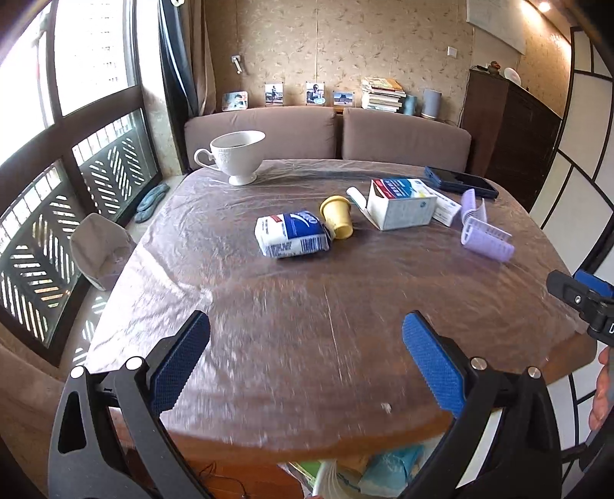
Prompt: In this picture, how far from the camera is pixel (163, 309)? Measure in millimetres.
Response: 189 millimetres

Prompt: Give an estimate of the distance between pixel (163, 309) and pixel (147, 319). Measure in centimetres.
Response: 2.0 centimetres

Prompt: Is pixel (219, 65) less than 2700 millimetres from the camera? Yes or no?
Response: Yes

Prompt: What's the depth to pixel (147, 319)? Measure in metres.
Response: 0.179 metres

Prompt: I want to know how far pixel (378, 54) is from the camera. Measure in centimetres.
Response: 111.5 centimetres

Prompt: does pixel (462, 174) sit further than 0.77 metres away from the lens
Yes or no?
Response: No

